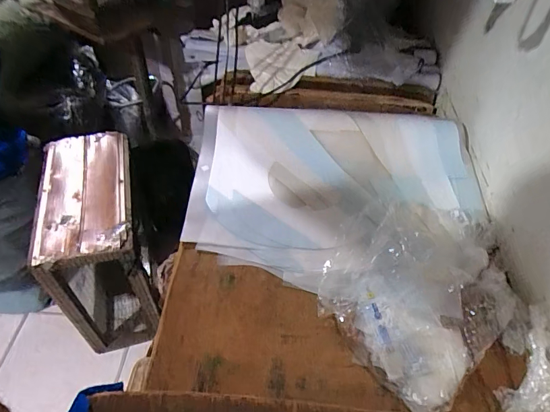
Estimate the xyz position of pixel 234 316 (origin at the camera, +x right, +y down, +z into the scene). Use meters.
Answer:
(-0.066, 0.180, 0.620)

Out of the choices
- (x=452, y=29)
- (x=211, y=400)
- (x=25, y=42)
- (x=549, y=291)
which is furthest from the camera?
(x=25, y=42)

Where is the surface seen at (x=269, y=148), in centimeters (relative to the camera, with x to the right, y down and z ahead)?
(-1.2, -12.5, 82.7)

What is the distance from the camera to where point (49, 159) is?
113.7 centimetres

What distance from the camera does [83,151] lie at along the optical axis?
3.873 feet

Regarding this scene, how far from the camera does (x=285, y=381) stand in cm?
56.8

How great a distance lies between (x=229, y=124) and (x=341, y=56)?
45.8 cm

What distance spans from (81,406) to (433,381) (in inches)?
19.43

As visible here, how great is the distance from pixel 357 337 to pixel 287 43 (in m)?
0.838

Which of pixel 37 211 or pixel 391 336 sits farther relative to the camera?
pixel 37 211

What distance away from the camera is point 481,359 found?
0.592 m

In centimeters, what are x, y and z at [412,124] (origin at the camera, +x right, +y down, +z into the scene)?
(32.2, -19.1, 89.4)

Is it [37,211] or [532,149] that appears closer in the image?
[532,149]

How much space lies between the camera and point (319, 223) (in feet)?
2.396

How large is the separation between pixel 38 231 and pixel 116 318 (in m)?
0.536

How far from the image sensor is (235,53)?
3.759 ft

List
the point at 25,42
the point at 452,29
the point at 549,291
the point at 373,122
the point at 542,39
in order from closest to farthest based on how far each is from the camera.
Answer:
1. the point at 549,291
2. the point at 542,39
3. the point at 373,122
4. the point at 452,29
5. the point at 25,42

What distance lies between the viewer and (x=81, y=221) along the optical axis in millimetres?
1014

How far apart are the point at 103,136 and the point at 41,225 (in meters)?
0.369

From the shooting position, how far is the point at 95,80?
151.7cm

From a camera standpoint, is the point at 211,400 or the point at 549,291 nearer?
the point at 211,400

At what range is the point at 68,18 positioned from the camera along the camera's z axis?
1289mm

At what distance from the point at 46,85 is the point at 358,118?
1.097 meters
